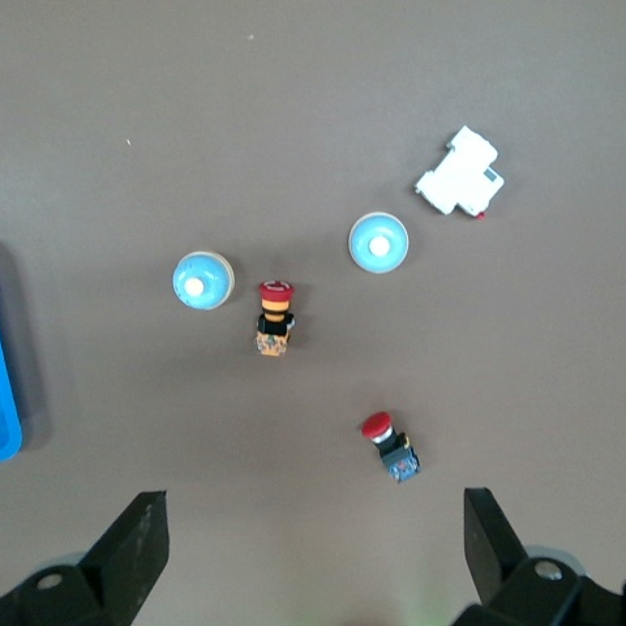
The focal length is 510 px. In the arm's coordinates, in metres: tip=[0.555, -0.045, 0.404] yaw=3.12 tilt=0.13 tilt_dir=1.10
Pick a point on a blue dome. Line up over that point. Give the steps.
Blue dome: at (205, 279)
Where the gripper would land: (356, 282)
Offset right in the image ≈ -0.155 m
Offset up in the image ≈ 0.012 m
Image right, in the arm's axes = (cos(yaw), sin(yaw)) = (cos(3.12), sin(3.12)) = (-1.000, 0.022)
Image up, in the arm's axes = (-sin(yaw), cos(yaw)) = (-0.022, -1.000)
Move = offset right * image right + offset up * image up = -0.155 * (-1.000, 0.022) + 0.012 * (-0.022, -1.000) = (0.155, -0.015) m
Target = tip + move = (0.555, -0.045) + (0.155, -0.015) = (0.710, -0.060) m
Length of the move = sqrt(0.155^2 + (-0.015)^2) = 0.156 m
Lined up to begin with (within 0.02 m)? 0.156 >= 0.02, so no
